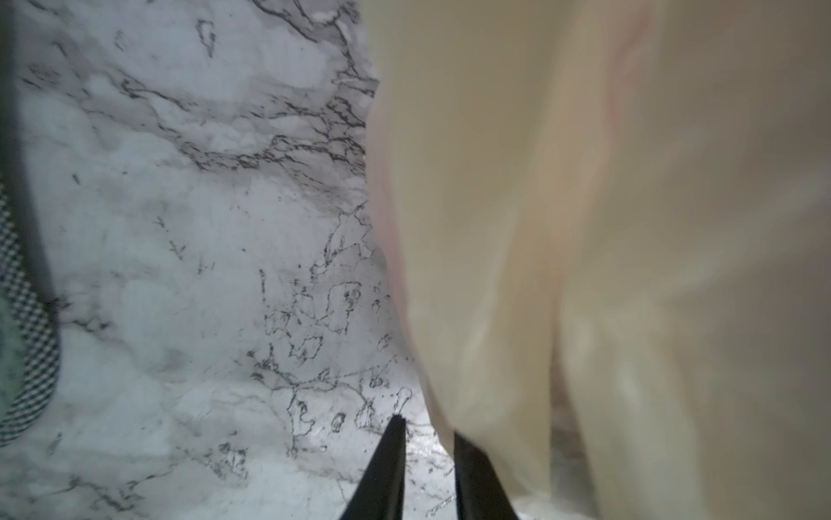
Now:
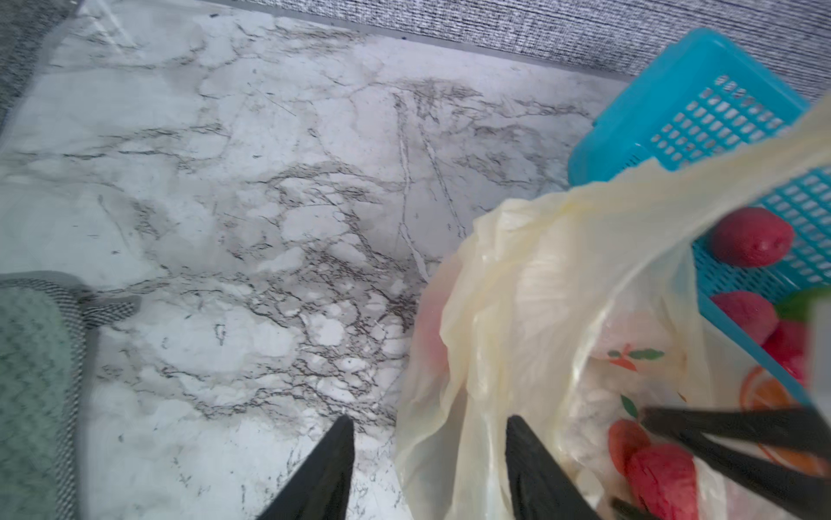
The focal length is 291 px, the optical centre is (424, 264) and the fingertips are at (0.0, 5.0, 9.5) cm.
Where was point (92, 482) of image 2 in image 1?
[46, 231]
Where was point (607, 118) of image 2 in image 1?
out of view
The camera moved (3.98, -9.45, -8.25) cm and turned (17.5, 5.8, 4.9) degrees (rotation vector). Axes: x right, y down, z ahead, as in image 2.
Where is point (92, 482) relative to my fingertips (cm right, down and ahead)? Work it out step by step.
Same point in image 1: (46, 231)
Lens distortion: small
Without the rotation = (46, 231) rotated by (-17.5, -5.8, -4.9) degrees = (-58, 363)
Disparity in x = -58 - 92 = -150 px
Pixels from centre = -58 - 424 = -482 px
Depth = (focal length × move right - pixels from centre × move ahead) / disparity = (291 × 3.98 - (-482) × (-8.25)) / (-150) = (1158.18 - 3976.5) / (-150) = -2818.32 / (-150) = 18.8 cm
Right of the camera ≈ -21.6 cm
Down from the camera ≈ 13.1 cm
From the fingertips = (right, down, depth) - fingertips = (-21.6, 13.1, 18.8) - (0.0, 5.0, 9.5) = (-21.6, 8.1, 9.3) cm
Is that point where the fingertips would close? no
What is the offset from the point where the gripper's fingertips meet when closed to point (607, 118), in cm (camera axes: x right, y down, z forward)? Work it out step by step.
Same point in image 1: out of view, so can't triangulate
Estimated depth ≈ 22.4 cm
Right of the camera ≈ 14.0 cm
Down from the camera ≈ -10.6 cm
From the fingertips = (right, down, depth) - fingertips = (14.0, -10.6, 22.4) - (0.0, 5.0, 9.5) = (14.0, -15.6, 12.9) cm
Is that point where the fingertips would close? no
